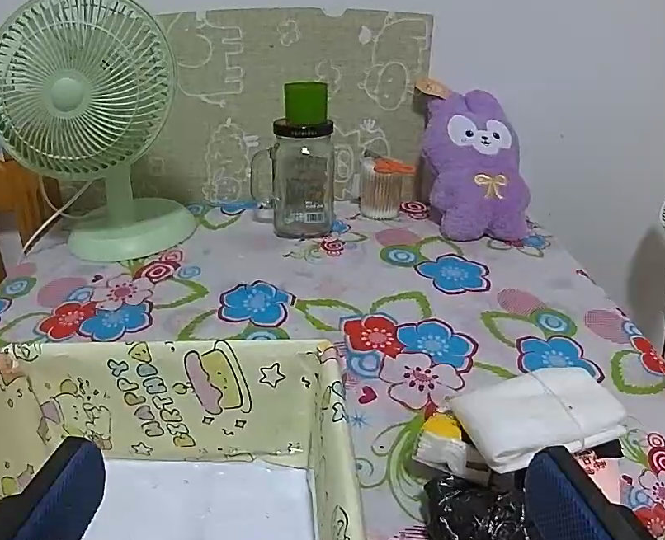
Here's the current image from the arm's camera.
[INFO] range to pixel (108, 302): 49.1 cm
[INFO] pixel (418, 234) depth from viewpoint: 65.4 cm
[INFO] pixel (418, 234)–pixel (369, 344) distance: 25.4 cm
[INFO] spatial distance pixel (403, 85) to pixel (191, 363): 56.6 cm
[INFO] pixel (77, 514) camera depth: 8.6 cm
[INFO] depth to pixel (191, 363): 26.5 cm
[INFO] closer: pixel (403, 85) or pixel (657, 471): pixel (657, 471)
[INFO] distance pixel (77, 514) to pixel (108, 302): 44.3 cm
